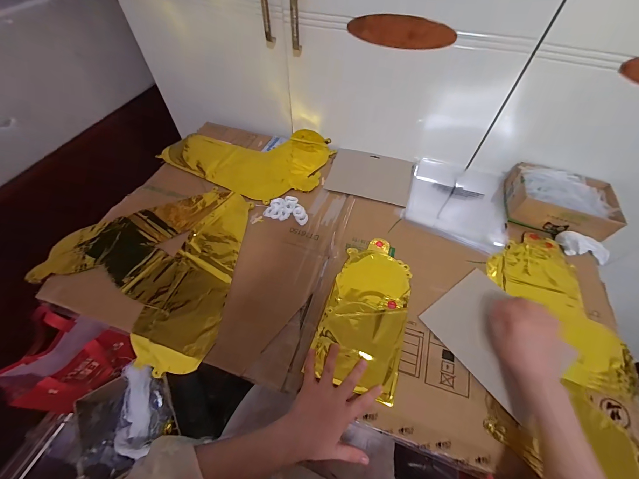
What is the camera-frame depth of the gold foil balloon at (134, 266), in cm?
53.4
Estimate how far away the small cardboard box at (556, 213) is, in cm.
57.4
